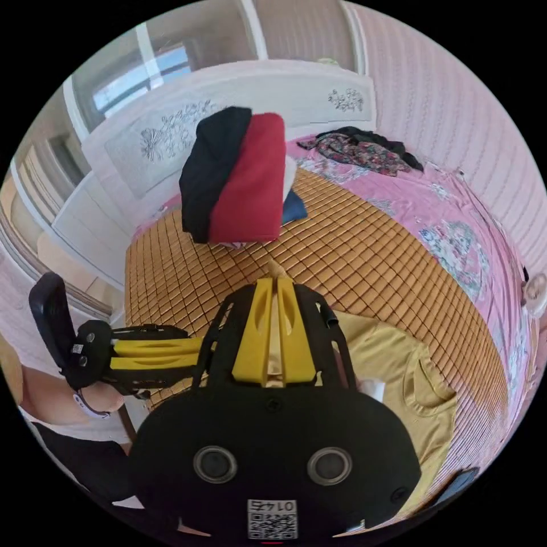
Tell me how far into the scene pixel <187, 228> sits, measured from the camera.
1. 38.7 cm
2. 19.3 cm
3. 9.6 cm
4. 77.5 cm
1
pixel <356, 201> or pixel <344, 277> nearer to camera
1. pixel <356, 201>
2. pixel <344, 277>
2
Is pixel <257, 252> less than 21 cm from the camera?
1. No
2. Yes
1
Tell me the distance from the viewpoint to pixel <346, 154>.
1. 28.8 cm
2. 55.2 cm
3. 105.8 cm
2
